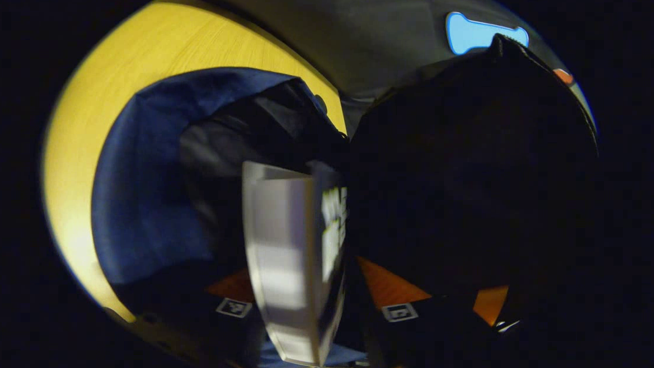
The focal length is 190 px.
1. How far is the book at (290, 258) from me, looking through this camera?
61 mm.
2. How far off is the surface at (290, 184) from whoever took this picture?
61 mm.
3. The surface at (262, 222) is how far from the camera?
61 mm.
4. Distance of the surface at (262, 222) relative to the surface at (293, 262)?
20 mm.
5. What distance is there between the surface at (284, 243) and the book at (290, 258)?
7 mm.
6. Not the pixel distance, the real one: how far is the surface at (290, 184) from the surface at (267, 303)?
57 mm.
7. What distance separates the surface at (430, 298) from the camera?
61 mm.
8. Can you tell how far the surface at (293, 262) is from the camera?
61 mm.
